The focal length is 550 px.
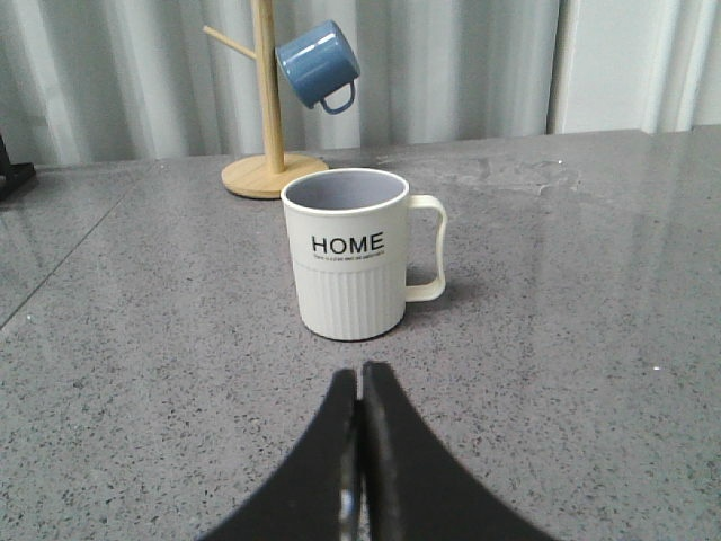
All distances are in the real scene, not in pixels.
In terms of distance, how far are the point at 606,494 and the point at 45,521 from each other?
0.856 feet

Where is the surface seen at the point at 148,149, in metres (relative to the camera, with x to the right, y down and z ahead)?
(-0.292, -0.151, 0.781)

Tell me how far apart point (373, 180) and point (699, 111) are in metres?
0.64

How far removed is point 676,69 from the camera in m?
0.76

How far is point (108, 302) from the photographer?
1.417ft

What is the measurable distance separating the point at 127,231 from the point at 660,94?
71.0 centimetres

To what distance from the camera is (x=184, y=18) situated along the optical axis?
2.346 ft

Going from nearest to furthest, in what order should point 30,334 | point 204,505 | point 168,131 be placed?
1. point 204,505
2. point 30,334
3. point 168,131

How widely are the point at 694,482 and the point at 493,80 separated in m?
0.63

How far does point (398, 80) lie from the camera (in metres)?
0.78

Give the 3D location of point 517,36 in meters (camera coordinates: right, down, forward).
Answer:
(0.217, -0.299, 0.757)

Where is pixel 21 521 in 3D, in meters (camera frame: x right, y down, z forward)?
(-0.156, 0.123, 0.260)

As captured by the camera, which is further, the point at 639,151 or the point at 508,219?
the point at 639,151

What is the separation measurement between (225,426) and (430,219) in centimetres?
31.3

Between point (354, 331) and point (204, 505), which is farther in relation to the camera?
point (354, 331)

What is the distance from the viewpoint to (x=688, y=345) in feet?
1.17

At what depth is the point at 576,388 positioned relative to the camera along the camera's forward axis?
0.33 metres

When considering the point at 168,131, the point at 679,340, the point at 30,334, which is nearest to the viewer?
the point at 679,340

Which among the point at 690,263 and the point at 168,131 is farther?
the point at 168,131

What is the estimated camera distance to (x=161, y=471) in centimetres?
28.3

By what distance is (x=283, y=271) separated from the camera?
468 mm

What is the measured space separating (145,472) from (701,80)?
832 millimetres

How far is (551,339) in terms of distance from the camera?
36.8 cm
